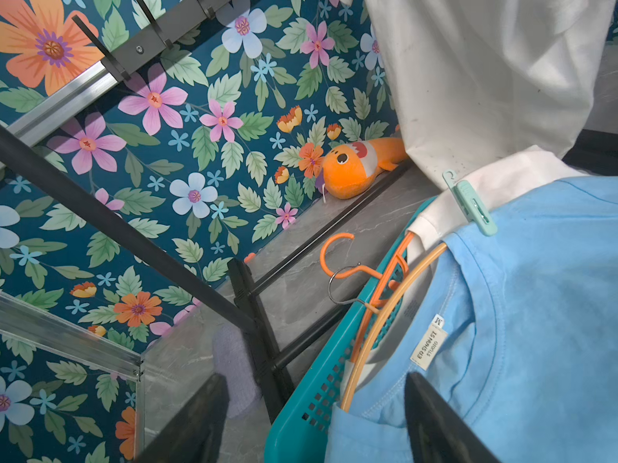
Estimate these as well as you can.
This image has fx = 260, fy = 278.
Which side should I shove the pale green clothespin from, right or left, so it slides out of the frame across the closer side edge?
Left

Which side should I shove the pale green clothespin from, right or left, so it slides out of the frame across the closer side edge?
Left

